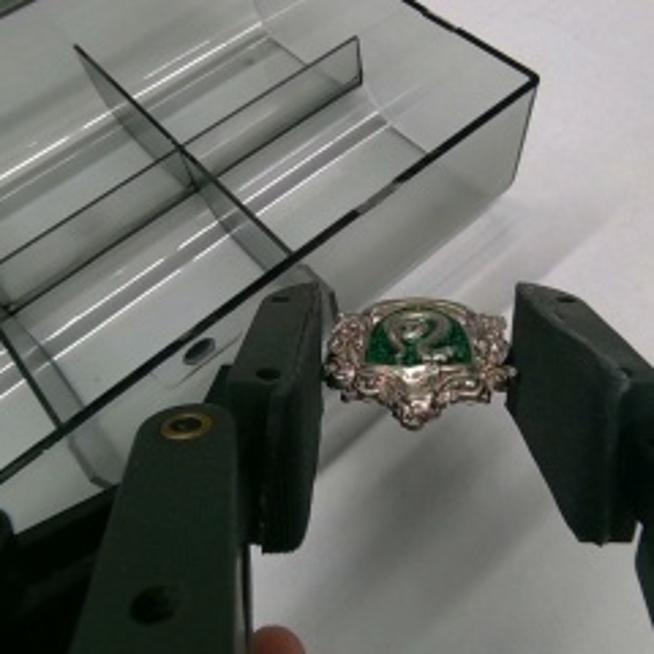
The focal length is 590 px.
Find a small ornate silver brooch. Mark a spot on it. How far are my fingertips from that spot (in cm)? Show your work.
Where the fingertips would meet: pixel (429, 361), depth ≈ 11.2 cm
Small ornate silver brooch: pixel (421, 361), depth ≈ 9.4 cm
Ahead = object depth − fingertip depth = 9.4 − 11.2 = -1.8 cm
Right of the fingertips ≈ -0.3 cm
Down from the fingertips ≈ -0.1 cm
Straight-line distance = √(ahead² + right² + down²) = √((-1.8)² + (-0.3)² + (-0.1)²) = 1.8 cm
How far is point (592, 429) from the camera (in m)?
0.079
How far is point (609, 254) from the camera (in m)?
0.156
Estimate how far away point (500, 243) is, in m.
0.159
